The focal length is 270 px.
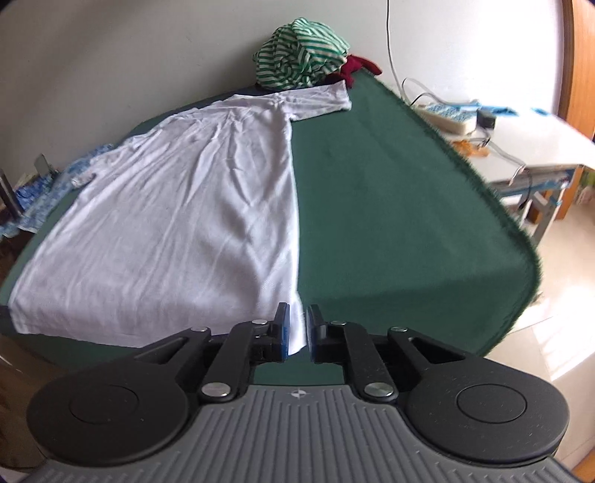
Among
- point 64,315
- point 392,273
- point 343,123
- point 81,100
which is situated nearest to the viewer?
point 392,273

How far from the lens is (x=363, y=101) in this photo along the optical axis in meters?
0.423

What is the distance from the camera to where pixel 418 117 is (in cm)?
34.2

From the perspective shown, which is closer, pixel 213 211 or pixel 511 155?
pixel 213 211

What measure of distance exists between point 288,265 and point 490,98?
3.267 feet

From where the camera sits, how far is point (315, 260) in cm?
19.5

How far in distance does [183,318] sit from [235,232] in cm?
8.4

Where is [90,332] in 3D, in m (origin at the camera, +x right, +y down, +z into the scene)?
(-0.200, 0.083, 0.203)

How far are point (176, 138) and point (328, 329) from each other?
0.501 meters

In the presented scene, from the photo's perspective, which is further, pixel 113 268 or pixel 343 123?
pixel 343 123

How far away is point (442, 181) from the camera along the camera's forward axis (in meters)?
0.232

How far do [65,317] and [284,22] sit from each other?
2.671ft

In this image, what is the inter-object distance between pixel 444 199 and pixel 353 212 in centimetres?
8.3

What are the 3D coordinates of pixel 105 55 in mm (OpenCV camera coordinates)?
(-633, -632, 576)

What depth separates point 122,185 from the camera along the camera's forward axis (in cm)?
38.3

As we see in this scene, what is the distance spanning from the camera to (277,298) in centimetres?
17.5

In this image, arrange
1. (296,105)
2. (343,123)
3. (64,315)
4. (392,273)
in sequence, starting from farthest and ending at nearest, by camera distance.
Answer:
(296,105) > (343,123) > (64,315) > (392,273)

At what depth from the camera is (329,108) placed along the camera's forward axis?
0.402 metres

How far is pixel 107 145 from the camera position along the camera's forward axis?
768mm

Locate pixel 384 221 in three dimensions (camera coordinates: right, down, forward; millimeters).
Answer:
(68, -20, 209)

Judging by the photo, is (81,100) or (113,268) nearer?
(113,268)

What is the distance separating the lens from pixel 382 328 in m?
0.173

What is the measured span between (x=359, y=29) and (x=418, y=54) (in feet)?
0.653
